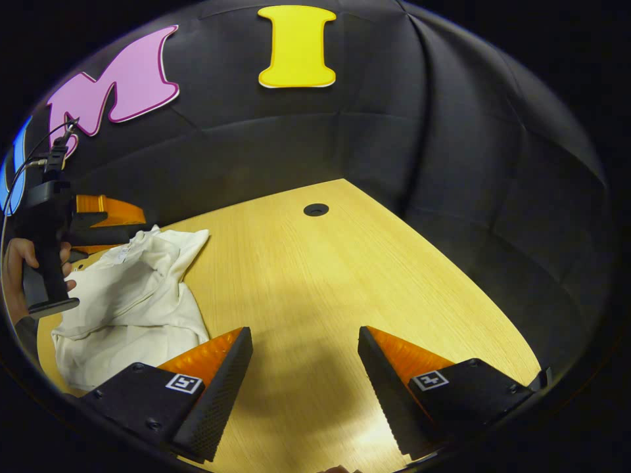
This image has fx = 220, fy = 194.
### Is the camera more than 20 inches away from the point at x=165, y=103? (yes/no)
No.

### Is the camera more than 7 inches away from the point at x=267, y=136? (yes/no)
Yes.

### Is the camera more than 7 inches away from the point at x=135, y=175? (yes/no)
Yes.

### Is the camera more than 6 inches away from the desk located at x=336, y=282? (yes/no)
Yes.

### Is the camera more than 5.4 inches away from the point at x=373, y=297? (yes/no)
Yes.

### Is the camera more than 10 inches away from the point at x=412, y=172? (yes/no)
Yes.

